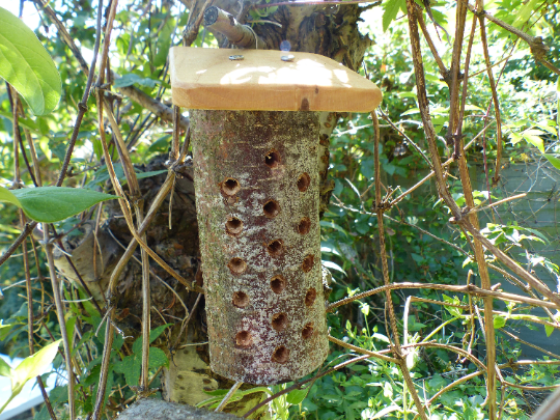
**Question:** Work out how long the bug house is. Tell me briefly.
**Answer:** At its longest, the bug house measures roughly 0.255 m.

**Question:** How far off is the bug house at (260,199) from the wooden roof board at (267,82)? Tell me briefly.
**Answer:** Straight-line distance, the wooden roof board at (267,82) to the bug house at (260,199): 0.096 m.

